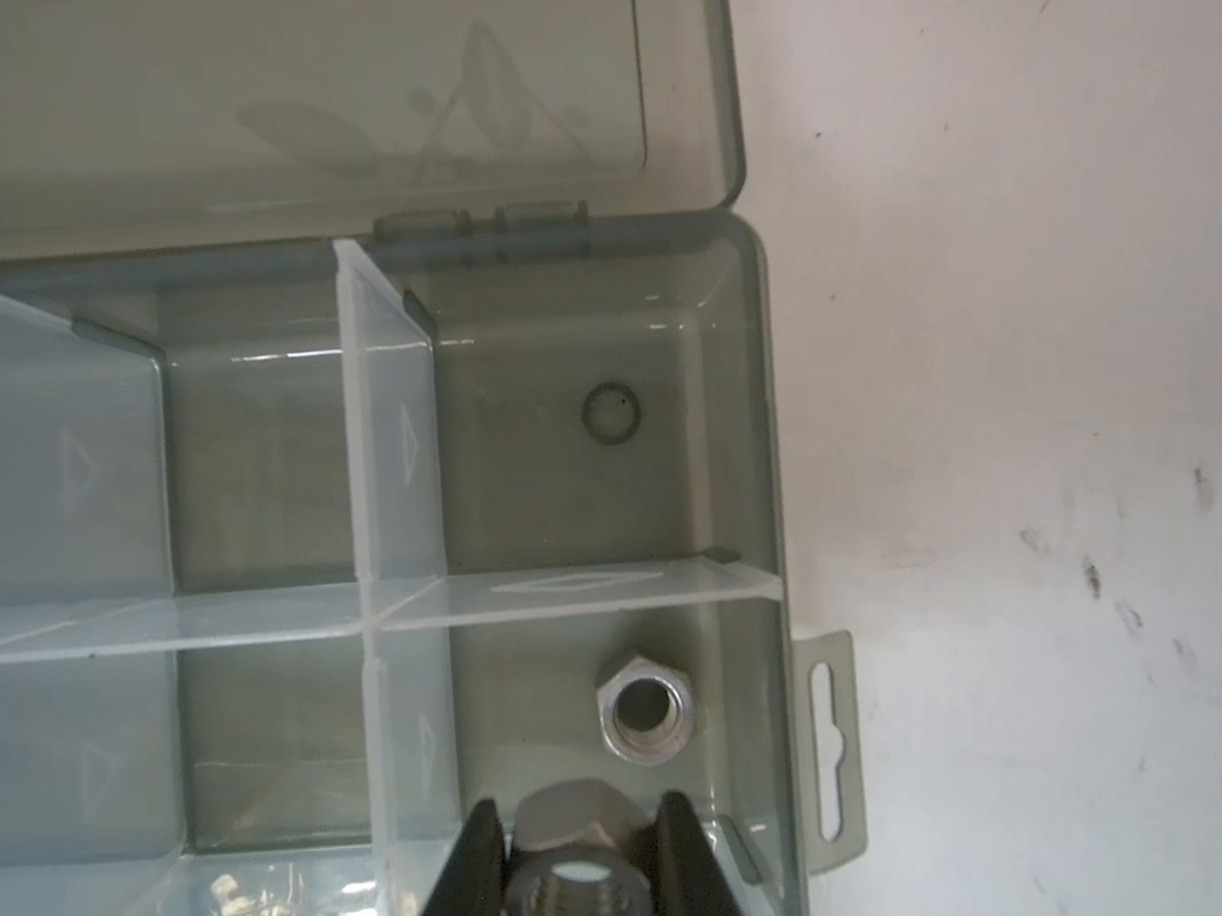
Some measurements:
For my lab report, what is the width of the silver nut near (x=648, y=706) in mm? 24mm
